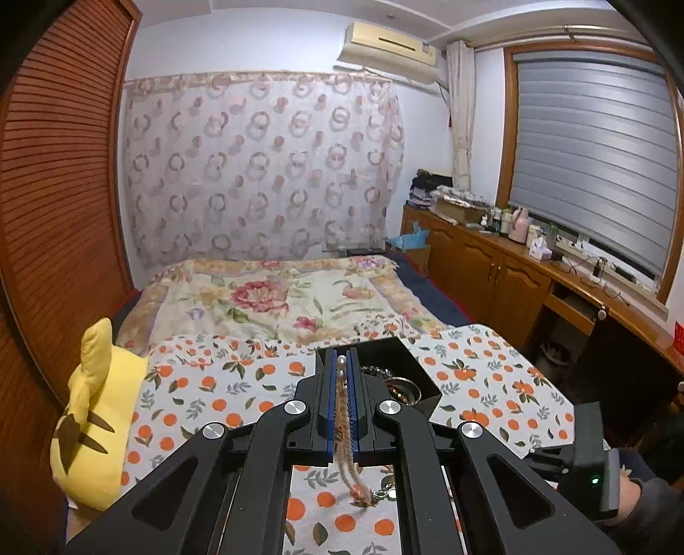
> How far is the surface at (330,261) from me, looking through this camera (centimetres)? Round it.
Roughly 153 centimetres.
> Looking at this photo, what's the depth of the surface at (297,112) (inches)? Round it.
Roughly 65 inches from the viewpoint.
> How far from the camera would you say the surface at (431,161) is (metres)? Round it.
Somewhere near 2.18 metres.
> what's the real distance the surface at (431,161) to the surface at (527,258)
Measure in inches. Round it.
Somewhere around 56 inches.
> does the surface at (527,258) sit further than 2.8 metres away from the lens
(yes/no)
No.
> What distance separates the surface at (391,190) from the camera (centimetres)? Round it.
It's roughly 219 centimetres from the lens.
